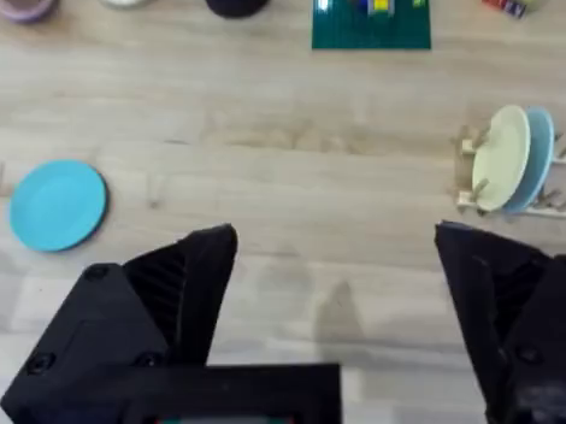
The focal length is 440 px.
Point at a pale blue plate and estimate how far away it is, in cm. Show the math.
Location: (58, 201)
Opposite edges: (22, 241), (94, 170)
Size in the image = √((94 − 22)² + (241 − 170)²) = 101 px
Actual size ≈ 11.5 cm
Distance from the camera = focal length × actual size / size in the image = 440 × 11.5 / 101 = 50.1 cm
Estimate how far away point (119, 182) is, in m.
0.54
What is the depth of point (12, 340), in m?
0.49
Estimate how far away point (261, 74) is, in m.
0.58
